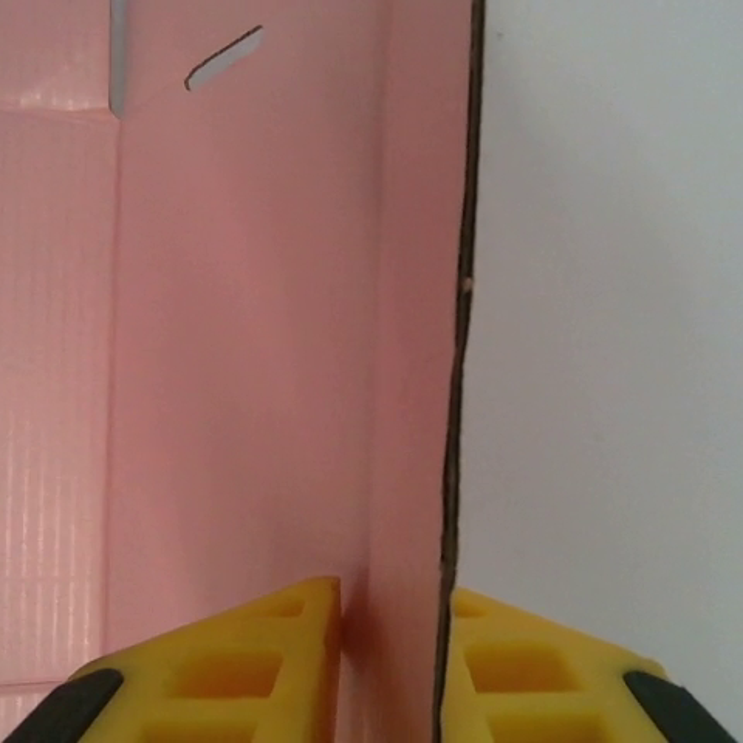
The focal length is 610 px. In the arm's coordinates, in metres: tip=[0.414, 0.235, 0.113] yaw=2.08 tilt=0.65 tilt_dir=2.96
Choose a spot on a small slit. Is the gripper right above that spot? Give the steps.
Small slit: at (223, 58)
Spot straight below the gripper: (238, 497)
Offset right in the picture ≈ -0.008 m
Offset up in the picture ≈ 0.127 m
Picture right, in the arm's axes = (cos(yaw), sin(yaw)) = (cos(2.08), sin(2.08)) = (-0.487, 0.873)
Picture up, in the arm's axes = (-sin(yaw), cos(yaw)) = (-0.873, -0.487)
Move = offset right · picture right + offset up · picture up = -0.008 · (-0.487, 0.873) + 0.127 · (-0.873, -0.487) = (-0.107, -0.069) m
Goal = tip + move = (0.414, 0.235) + (-0.107, -0.069) = (0.307, 0.166) m
Distance to move = √((-0.107)² + (-0.069)²) = 0.127 m
Lined up (within 0.02 m)? 0.127 ≥ 0.02, so no
